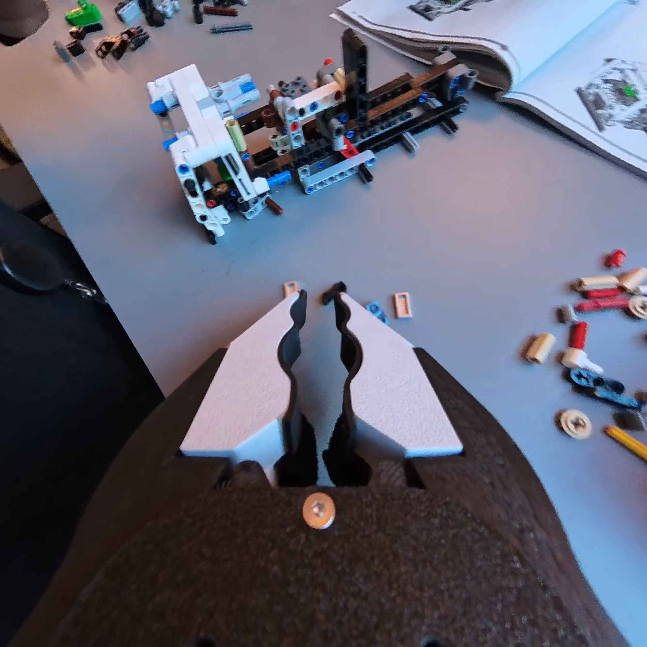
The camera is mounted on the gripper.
Depth estimate for the point at (406, 22), please.
Options: 435 mm | 232 mm

232 mm

From this vantage point, how far off is the point at (38, 462)?
Options: 80 mm | 48 mm | 135 mm | 227 mm

135 mm

distance camera the point at (347, 420)
Options: 72 mm | 45 mm

72 mm

Determine the distance from the point at (326, 381) to the point at (584, 50).
Options: 494 mm | 189 mm | 305 mm

305 mm

camera-to-point at (561, 70) minus camera-to-point at (326, 381)?
Options: 12 mm | 22 mm | 41 mm

41 mm

Estimate depth: the point at (584, 50).
Options: 200 mm | 410 mm | 97 mm

200 mm

Where along the depth axis is the point at (68, 245), counting from the camera?
Options: 49 mm | 220 mm | 104 mm | 467 mm

220 mm

